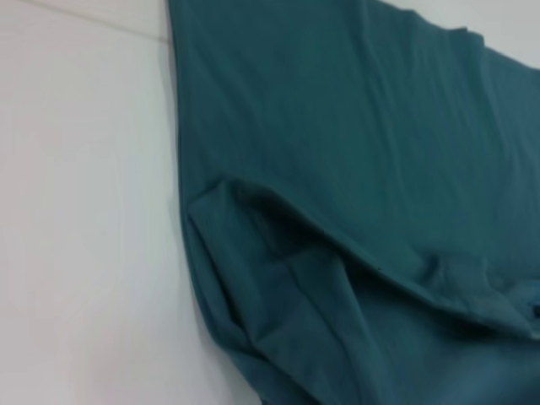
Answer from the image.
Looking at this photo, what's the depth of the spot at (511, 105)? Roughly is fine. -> roughly 54 centimetres
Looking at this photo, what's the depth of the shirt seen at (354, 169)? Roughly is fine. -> roughly 36 centimetres
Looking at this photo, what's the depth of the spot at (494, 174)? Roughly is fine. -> roughly 45 centimetres
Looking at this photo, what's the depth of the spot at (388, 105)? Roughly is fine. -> roughly 42 centimetres
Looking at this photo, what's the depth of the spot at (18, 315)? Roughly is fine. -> roughly 21 centimetres
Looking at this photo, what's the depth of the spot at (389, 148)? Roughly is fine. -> roughly 39 centimetres
